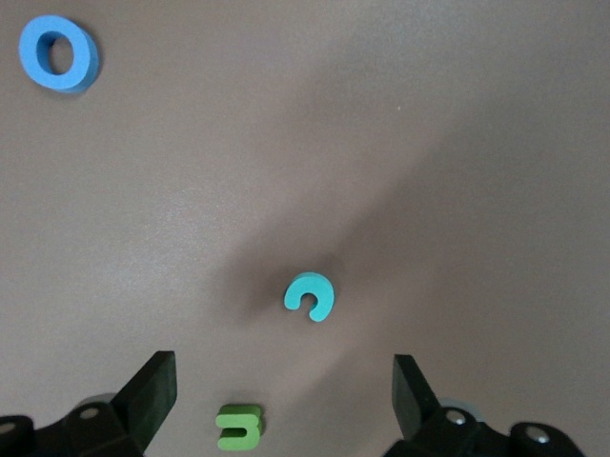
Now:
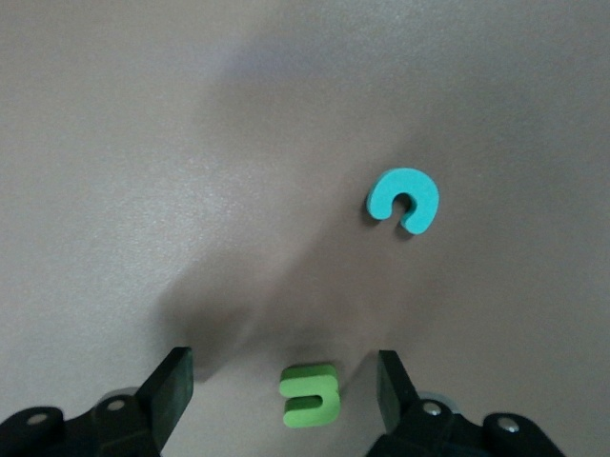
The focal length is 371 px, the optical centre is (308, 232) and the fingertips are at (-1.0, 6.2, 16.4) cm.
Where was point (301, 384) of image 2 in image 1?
[232, 419]
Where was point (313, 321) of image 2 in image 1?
[244, 373]
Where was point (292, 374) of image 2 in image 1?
[226, 411]
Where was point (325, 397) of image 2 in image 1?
[249, 430]
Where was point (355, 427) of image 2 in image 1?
[272, 453]
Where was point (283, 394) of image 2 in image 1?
[218, 425]
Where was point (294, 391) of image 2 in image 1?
[227, 424]
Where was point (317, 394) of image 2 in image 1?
[243, 427]
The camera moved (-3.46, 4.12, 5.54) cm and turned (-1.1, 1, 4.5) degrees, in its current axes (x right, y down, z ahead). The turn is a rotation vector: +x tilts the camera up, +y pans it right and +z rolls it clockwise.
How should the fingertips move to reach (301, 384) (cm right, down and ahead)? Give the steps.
In image 1: (232, 419)
Lens distortion: small
Corrected for the turn = (232, 419) rotated by (1.1, -1, -4.5) degrees = (241, 416)
Disparity in x = 241 − 301 = -60 px
Pixels from centre = 241 − 308 = -67 px
Depth = (focal length × move right − pixels from centre × move ahead) ÷ disparity = (371 × (-3.46) − (-67) × 5.54) ÷ (-60) = (-1283.66 − (-371.18)) ÷ (-60) = -912.48 ÷ (-60) = 15.2 cm
Right of the camera = (x − centre x) × depth ÷ focal length = (301 − 308) × 15.2 ÷ 371 = -0.3 cm
Down from the camera = (y − centre y) × depth ÷ focal length = (384 − 232) × 15.2 ÷ 371 = 6.2 cm
Offset = (right, down, depth) − fingertips = (-0.3, 6.2, 15.2) − (-1.0, 6.2, 16.4) = (0.7, 0.0, -1.2) cm
Would closing now pinch that exact spot? yes
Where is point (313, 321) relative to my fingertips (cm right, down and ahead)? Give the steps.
In image 1: (244, 373)
Lens distortion: small
Corrected for the turn = (244, 373) rotated by (1.1, -1, -4.5) degrees = (249, 370)
Disparity in x = 249 − 313 = -64 px
Pixels from centre = 249 − 308 = -59 px
Depth = (focal length × move right − pixels from centre × move ahead) ÷ disparity = (371 × (-3.46) − (-59) × 5.54) ÷ (-64) = (-1283.66 − (-326.86)) ÷ (-64) = -956.8 ÷ (-64) = 14.9 cm
Right of the camera = (x − centre x) × depth ÷ focal length = (313 − 308) × 14.9 ÷ 371 = 0.2 cm
Down from the camera = (y − centre y) × depth ÷ focal length = (321 − 232) × 14.9 ÷ 371 = 3.6 cm
Offset = (right, down, depth) − fingertips = (0.2, 3.6, 14.9) − (-1.0, 6.2, 16.4) = (1.2, -2.6, -1.5) cm
Would closing now pinch that exact spot? no
